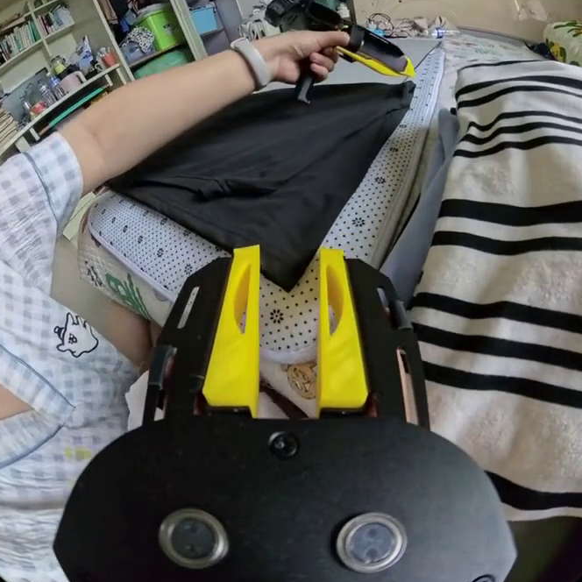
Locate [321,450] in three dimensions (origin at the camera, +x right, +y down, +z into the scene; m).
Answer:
(0.007, 0.036, 0.050)

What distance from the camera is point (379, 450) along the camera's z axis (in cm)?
4.9

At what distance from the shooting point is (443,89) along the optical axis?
363 millimetres

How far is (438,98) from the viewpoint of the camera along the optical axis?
340 millimetres

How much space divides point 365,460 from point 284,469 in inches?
0.70

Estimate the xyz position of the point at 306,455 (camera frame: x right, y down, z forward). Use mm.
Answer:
(3, 37, 49)

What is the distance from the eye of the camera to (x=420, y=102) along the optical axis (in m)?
0.327

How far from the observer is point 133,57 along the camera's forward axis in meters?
1.315

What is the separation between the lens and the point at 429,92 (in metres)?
0.349

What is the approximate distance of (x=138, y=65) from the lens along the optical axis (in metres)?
1.438

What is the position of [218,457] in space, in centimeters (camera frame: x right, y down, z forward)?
(-1.6, 3.8, 4.8)

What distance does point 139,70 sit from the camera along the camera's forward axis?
4.844 ft

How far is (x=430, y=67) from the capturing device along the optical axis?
1.507ft
